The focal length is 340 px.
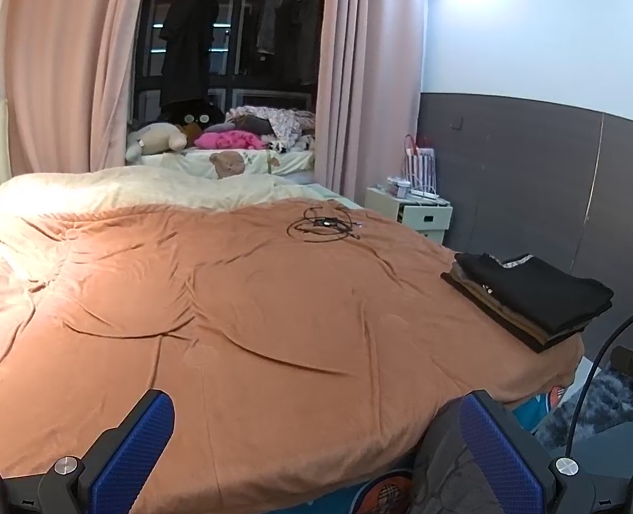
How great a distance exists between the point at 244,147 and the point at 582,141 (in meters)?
1.734

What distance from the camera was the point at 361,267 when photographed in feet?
2.884

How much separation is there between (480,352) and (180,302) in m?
0.589

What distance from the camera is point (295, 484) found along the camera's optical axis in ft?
1.087

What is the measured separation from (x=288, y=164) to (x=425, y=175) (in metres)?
0.815

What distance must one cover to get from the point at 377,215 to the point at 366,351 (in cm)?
86.0

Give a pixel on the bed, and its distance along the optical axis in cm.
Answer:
(228, 328), 57.8 cm

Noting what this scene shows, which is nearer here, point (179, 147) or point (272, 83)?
point (179, 147)

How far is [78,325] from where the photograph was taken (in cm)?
52.7

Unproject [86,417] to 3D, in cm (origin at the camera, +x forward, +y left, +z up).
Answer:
(33.5, 30.0, -19.9)

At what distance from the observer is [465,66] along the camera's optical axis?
167.2 cm

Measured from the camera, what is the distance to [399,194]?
6.095ft

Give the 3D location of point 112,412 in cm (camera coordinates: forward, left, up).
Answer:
(35.2, 26.3, -19.3)

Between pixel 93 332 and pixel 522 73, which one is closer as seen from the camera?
pixel 93 332

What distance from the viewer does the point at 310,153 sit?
1.966 m

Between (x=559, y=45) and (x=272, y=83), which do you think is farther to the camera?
(x=272, y=83)

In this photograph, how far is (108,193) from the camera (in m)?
1.025

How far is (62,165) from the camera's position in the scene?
4.391 feet
